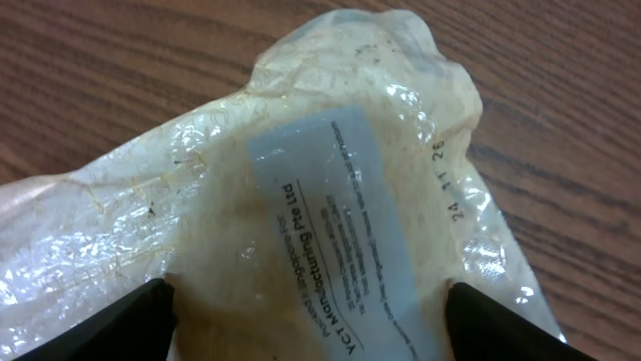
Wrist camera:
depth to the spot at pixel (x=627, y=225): 0.123 metres
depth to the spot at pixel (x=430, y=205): 0.099 metres
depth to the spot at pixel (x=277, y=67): 0.102 metres
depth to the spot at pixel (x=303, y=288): 0.088 metres
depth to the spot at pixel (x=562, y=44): 0.131 metres
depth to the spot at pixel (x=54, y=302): 0.099 metres
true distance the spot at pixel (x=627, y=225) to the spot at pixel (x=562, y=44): 0.075 metres
